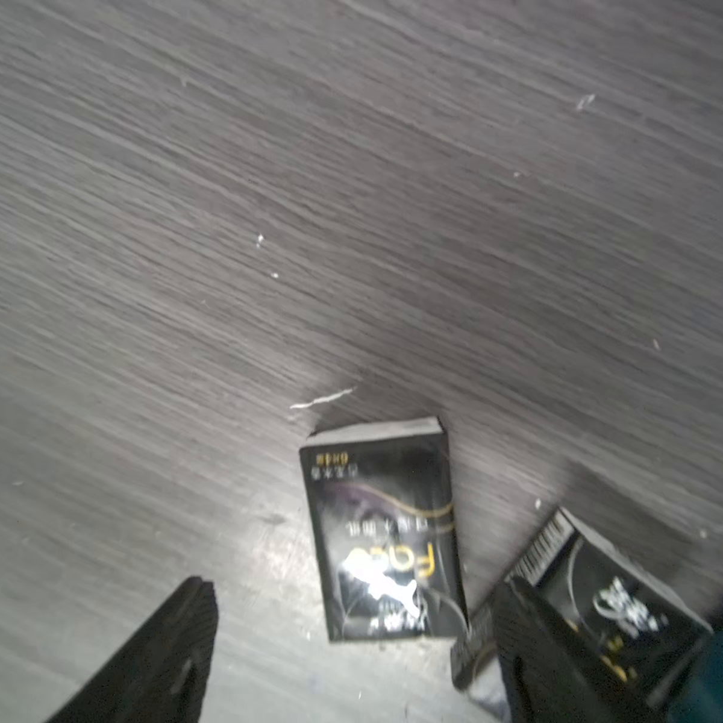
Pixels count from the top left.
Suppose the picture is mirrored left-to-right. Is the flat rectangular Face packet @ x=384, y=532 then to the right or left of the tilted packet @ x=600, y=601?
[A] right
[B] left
A
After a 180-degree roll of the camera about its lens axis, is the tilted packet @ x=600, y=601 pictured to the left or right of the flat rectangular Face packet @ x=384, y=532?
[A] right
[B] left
B
